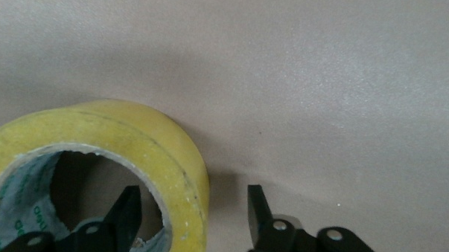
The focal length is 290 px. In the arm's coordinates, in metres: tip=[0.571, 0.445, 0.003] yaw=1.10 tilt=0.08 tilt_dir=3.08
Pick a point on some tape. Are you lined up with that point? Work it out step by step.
Tape: at (14, 162)
Going straight down, the gripper lands at: (193, 198)
Gap right in the image ≈ -0.069 m
Gap up in the image ≈ 0.034 m
Image right, in the arm's axes = (cos(yaw), sin(yaw)) = (cos(1.10), sin(1.10)) = (0.454, 0.891)
Image up, in the arm's axes = (-sin(yaw), cos(yaw)) = (-0.891, 0.454)
Move = gap right × image right + gap up × image up = -0.069 × (0.454, 0.891) + 0.034 × (-0.891, 0.454) = (-0.062, -0.046) m
New position = tip + move = (0.571, 0.445) + (-0.062, -0.046) = (0.509, 0.399) m
Length of the move = √((-0.062)² + (-0.046)²) = 0.077 m
Lined up (within 0.02 m)? 0.077 ≥ 0.02, so no
